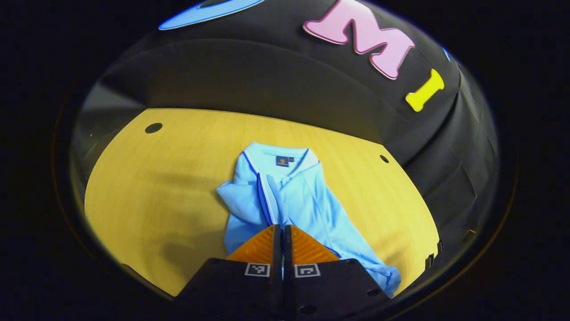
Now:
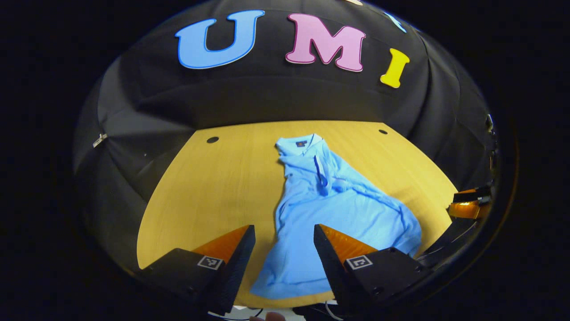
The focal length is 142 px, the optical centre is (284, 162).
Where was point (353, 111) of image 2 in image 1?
[359, 125]
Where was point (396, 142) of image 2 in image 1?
[397, 175]
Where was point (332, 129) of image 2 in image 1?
[329, 143]
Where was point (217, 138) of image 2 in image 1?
[161, 126]
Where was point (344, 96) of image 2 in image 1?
[358, 102]
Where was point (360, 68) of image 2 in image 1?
[394, 76]
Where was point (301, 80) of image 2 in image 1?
[313, 62]
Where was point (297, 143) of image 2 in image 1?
[278, 159]
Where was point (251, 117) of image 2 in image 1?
[218, 100]
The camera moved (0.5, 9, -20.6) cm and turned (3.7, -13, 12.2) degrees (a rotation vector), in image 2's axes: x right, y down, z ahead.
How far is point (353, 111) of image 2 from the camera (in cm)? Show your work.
In image 1: (359, 125)
Lens distortion: too large to triangulate
Estimated depth ~ 63.9 cm
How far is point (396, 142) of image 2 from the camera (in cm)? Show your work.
In image 1: (397, 175)
Lens distortion: too large to triangulate
Estimated depth ~ 53.9 cm
